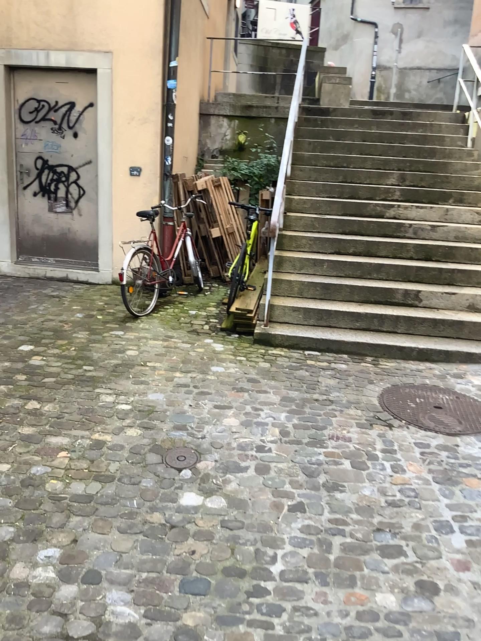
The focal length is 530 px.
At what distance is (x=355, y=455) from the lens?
2811mm

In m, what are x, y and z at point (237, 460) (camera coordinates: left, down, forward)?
(0.01, 0.75, 2.71)

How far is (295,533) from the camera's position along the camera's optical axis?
2211 mm

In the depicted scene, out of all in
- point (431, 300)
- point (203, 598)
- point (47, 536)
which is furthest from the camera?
point (431, 300)

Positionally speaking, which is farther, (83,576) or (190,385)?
(190,385)

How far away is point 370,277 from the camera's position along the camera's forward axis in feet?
16.3

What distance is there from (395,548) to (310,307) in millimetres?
2714

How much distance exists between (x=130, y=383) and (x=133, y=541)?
4.88ft

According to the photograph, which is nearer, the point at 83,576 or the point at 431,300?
the point at 83,576

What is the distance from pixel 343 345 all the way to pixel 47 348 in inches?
91.9

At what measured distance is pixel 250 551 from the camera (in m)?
2.11

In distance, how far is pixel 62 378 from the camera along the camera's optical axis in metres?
3.54

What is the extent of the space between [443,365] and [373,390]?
813 mm

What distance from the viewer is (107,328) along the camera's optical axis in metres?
4.53

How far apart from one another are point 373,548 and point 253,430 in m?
1.02

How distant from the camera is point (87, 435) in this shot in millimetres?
2865

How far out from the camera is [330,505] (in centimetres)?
239

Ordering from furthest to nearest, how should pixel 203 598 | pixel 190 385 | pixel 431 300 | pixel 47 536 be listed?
pixel 431 300, pixel 190 385, pixel 47 536, pixel 203 598

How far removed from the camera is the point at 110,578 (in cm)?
194

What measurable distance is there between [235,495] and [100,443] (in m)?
0.81

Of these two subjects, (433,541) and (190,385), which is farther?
(190,385)

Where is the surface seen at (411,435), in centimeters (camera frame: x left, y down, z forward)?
(-99, 70, 307)

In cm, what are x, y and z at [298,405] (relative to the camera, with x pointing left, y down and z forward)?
(-37, 58, 335)
